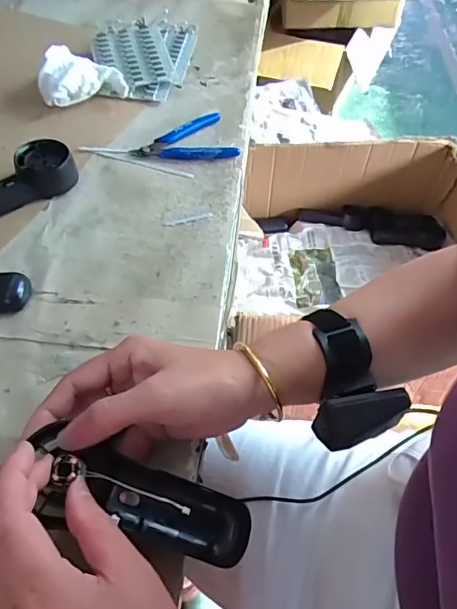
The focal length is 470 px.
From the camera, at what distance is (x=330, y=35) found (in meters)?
1.801

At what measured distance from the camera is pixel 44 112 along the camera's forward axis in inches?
23.22

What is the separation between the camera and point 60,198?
50.0 centimetres

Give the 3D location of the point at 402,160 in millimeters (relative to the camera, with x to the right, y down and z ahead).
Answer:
(349, -290, 941)

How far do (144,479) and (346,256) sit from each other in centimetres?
76.5

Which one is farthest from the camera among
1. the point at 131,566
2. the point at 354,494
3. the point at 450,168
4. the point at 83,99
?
the point at 450,168

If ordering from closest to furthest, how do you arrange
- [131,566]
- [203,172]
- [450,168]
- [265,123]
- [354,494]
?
[131,566] → [354,494] → [203,172] → [450,168] → [265,123]

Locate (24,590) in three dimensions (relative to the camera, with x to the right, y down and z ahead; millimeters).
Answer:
(-88, 123, 201)

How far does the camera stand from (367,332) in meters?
0.339

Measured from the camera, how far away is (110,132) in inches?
22.74

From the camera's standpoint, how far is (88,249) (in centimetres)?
46.1

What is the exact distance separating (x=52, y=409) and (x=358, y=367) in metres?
0.214

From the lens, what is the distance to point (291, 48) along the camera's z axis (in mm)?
1619

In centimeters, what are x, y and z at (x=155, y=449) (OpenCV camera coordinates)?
(-5.3, 10.6, 34.0)

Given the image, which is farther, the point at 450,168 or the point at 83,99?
the point at 450,168

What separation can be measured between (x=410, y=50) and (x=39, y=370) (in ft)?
8.058

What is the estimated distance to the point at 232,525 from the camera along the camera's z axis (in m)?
0.311

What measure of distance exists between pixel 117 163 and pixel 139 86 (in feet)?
0.470

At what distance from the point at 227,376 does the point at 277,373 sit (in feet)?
0.120

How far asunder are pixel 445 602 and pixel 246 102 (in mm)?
585

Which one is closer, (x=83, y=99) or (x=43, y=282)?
(x=43, y=282)

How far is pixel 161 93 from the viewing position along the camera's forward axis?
24.36 inches

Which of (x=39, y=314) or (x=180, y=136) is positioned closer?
(x=39, y=314)
